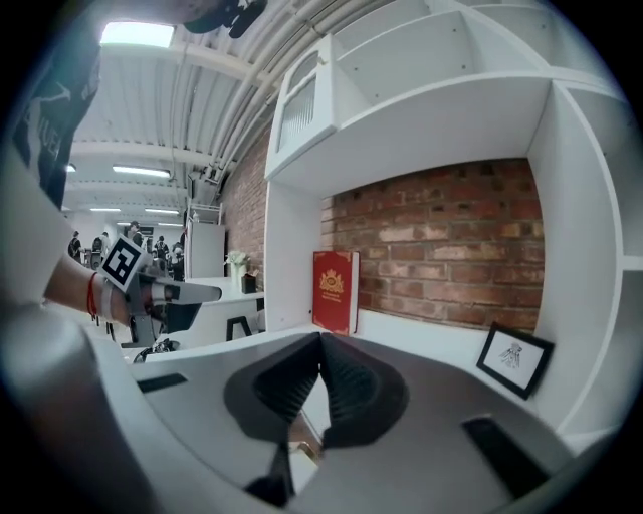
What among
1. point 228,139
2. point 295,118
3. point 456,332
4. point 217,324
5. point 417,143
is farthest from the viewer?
point 228,139

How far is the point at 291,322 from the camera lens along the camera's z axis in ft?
1.699

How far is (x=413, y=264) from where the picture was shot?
17.03 inches

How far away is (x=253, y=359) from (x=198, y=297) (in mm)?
202

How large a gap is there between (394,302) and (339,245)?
1.040ft

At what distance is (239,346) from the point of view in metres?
0.360

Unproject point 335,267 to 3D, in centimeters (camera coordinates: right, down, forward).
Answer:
(3.5, 3.2, 47.8)

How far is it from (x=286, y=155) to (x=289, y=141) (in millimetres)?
45

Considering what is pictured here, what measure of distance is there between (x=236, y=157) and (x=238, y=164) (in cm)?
35.6

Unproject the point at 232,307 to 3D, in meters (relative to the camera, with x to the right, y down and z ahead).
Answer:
(-0.575, 0.317, 0.839)

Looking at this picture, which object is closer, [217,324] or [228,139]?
[217,324]

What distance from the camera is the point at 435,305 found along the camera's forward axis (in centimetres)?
38.0

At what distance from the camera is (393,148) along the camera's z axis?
11.14 inches

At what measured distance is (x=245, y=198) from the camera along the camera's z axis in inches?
62.02

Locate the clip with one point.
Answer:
(301,449)

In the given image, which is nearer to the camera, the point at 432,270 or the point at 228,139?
the point at 432,270

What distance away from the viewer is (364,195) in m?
0.553

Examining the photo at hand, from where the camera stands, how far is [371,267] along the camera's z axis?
0.537 m
